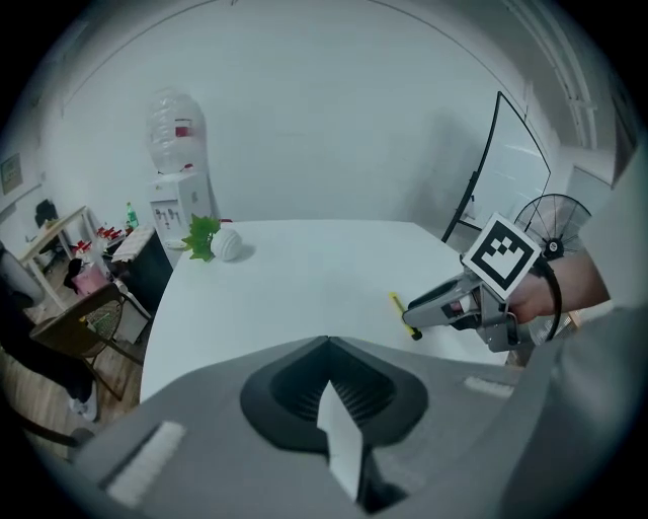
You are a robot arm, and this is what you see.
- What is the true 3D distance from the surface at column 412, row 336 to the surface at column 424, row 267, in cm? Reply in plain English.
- Taking depth into account, the surface at column 412, row 336 and the surface at column 424, row 267 are 24.4 cm apart.
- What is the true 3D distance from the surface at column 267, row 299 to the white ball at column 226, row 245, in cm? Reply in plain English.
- Taking depth into account, the surface at column 267, row 299 and the white ball at column 226, row 245 are 12.6 cm apart.
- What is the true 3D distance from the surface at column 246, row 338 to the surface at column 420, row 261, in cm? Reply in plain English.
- Taking depth into account, the surface at column 246, row 338 and the surface at column 420, row 261 are 45.3 cm apart.
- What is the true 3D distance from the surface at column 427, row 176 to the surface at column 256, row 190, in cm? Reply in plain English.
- Taking depth into account, the surface at column 427, row 176 and the surface at column 256, row 190 are 116.3 cm apart.
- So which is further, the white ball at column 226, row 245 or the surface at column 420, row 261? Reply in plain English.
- Between the white ball at column 226, row 245 and the surface at column 420, row 261, the more distant from the lens is the surface at column 420, row 261.
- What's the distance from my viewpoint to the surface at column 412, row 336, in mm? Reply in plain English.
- In camera coordinates, the surface at column 412, row 336 has a depth of 206 mm.
